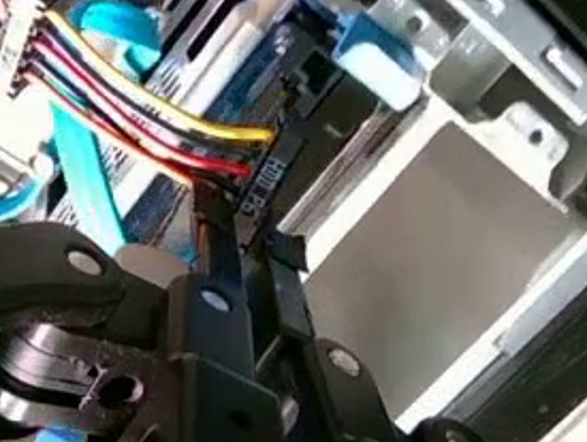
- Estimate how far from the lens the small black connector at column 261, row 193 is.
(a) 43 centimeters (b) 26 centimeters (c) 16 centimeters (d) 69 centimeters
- c
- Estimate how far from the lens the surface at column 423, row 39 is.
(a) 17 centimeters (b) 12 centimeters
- a
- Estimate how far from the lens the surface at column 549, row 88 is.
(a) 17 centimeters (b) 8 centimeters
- a
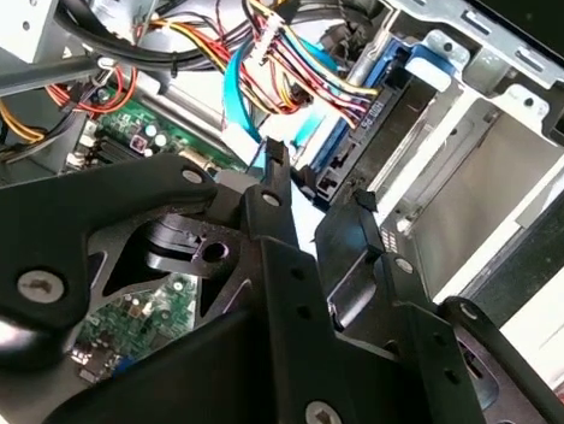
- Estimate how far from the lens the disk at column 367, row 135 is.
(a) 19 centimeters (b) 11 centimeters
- a
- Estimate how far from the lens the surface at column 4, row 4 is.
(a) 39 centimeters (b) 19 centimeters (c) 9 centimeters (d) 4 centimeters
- b
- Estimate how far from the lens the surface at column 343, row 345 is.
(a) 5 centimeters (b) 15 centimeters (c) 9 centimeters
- c
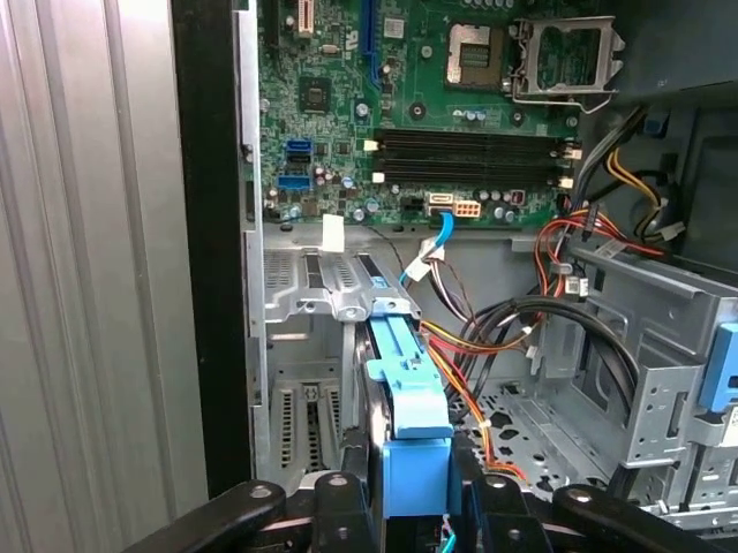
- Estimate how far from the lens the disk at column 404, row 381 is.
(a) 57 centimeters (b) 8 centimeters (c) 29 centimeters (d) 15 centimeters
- d
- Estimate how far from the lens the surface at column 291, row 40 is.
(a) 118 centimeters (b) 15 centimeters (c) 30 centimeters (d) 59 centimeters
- c
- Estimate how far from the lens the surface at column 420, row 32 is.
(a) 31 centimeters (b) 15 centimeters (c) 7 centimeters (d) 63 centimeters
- a
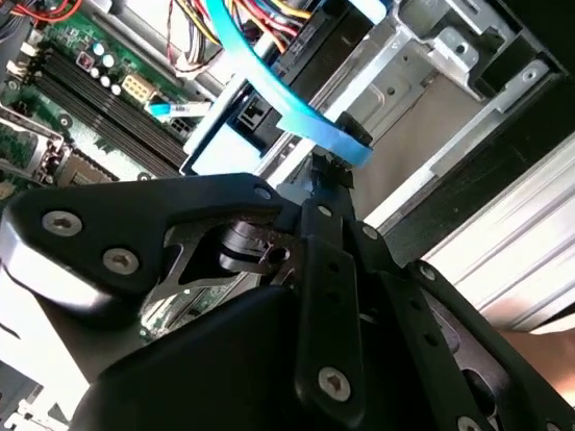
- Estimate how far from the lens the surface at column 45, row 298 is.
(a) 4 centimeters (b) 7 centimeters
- b
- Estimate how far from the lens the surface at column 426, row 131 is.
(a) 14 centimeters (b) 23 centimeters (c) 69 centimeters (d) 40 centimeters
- b
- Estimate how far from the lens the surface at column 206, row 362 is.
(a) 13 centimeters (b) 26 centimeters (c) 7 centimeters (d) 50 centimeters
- c
